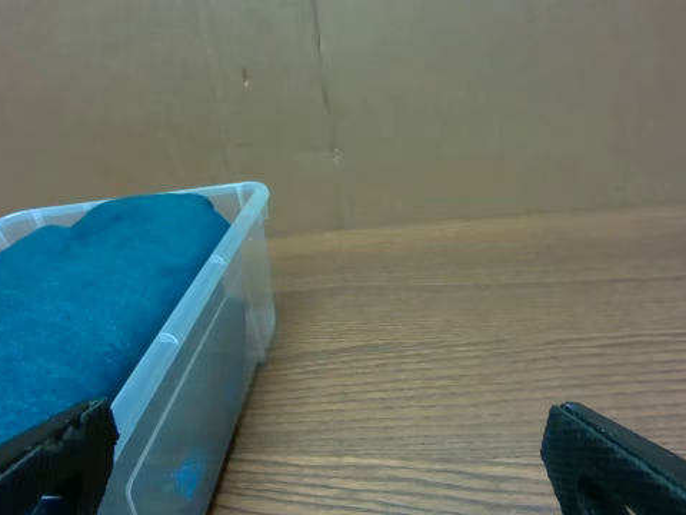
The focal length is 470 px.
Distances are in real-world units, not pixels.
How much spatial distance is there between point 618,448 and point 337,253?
513 mm

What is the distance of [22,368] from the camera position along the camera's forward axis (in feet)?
0.700

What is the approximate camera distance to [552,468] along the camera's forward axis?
9.4cm

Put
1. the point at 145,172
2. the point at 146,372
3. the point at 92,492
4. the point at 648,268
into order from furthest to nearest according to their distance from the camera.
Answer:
the point at 145,172 → the point at 648,268 → the point at 146,372 → the point at 92,492

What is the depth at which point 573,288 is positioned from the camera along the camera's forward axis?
44.5cm

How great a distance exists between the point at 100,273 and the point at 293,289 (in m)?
0.256

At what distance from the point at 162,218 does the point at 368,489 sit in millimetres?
234

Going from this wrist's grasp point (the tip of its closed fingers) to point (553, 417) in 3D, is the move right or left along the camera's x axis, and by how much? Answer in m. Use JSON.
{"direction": "right", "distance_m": 0.046}

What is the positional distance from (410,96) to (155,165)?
1.187 feet

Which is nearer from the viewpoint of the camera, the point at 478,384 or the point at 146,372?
the point at 146,372

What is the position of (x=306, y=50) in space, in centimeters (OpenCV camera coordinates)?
(-4.4, -25.0, 55.7)

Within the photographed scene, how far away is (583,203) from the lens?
594mm

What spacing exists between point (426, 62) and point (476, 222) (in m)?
0.208

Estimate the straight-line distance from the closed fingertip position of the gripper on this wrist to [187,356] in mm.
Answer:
177

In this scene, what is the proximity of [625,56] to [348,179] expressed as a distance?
0.344 m

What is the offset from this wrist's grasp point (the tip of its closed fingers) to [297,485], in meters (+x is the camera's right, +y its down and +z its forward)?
(-0.026, 0.111, 0.199)

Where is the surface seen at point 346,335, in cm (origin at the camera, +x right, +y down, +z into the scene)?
(0.3, 7.2, 43.0)

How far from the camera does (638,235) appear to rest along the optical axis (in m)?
0.517

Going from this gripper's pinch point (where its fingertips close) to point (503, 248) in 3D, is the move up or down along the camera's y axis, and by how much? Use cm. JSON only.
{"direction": "up", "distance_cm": 4.5}

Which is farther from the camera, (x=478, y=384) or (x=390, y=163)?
(x=390, y=163)

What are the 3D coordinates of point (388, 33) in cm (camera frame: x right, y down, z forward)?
(5.2, -26.0, 53.8)

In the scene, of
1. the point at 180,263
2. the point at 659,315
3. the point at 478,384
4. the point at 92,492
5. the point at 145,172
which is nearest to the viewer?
the point at 92,492

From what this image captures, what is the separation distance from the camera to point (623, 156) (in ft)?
1.849

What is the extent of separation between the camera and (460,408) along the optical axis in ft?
1.091

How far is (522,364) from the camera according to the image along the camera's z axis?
0.364 metres

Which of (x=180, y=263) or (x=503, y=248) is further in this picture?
(x=503, y=248)

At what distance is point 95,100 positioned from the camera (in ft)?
2.009
